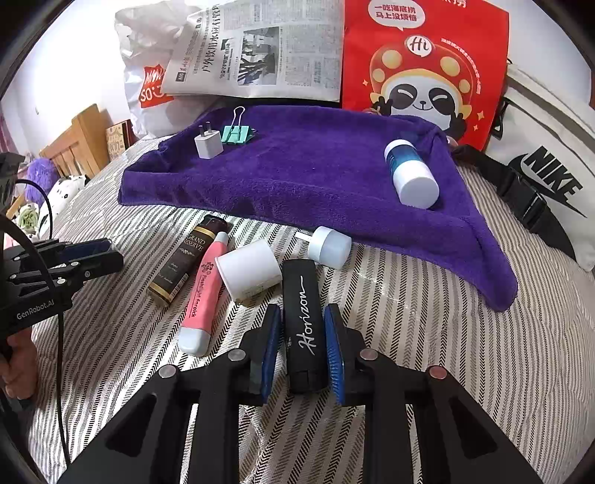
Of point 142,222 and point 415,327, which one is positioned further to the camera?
point 142,222

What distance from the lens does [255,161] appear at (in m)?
0.233

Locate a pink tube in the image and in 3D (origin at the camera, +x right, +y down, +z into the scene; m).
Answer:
(203, 294), at (-0.058, 0.025, 0.123)

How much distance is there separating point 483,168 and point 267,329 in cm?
33.7

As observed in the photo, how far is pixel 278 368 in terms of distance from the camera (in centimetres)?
10.7

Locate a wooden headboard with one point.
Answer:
(74, 142)

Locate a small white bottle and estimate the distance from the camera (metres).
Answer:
(329, 248), 0.133 metres

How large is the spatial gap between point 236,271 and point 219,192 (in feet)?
0.249

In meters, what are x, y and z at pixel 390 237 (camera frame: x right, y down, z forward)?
(0.057, -0.010, 0.141)

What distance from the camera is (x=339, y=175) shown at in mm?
210

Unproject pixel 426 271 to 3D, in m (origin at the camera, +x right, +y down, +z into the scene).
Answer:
(0.086, 0.013, 0.141)

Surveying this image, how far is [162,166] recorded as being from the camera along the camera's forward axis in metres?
0.215

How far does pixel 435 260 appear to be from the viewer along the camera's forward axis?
0.142 meters

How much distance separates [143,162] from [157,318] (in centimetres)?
18.1

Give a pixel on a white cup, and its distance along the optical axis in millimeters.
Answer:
[249, 270], 117 millimeters

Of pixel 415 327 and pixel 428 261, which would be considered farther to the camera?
pixel 428 261

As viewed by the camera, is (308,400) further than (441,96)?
No

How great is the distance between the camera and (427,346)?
0.110 meters

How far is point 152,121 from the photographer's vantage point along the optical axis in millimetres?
312

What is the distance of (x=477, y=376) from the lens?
0.091 meters

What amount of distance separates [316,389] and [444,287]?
10.5cm
